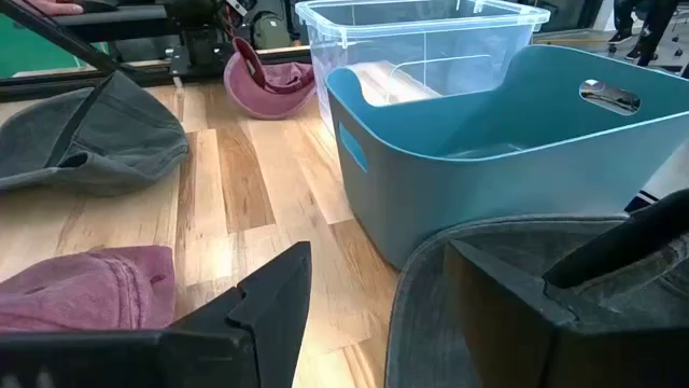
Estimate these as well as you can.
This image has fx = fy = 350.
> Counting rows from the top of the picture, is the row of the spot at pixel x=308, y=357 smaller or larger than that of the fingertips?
larger
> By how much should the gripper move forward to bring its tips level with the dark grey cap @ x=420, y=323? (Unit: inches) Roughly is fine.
3
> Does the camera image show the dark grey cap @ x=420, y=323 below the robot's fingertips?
yes
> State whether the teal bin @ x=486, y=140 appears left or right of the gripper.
right
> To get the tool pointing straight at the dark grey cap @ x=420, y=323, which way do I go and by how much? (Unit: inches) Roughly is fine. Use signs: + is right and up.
1, -4
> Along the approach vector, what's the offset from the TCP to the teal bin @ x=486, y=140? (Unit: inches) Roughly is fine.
13
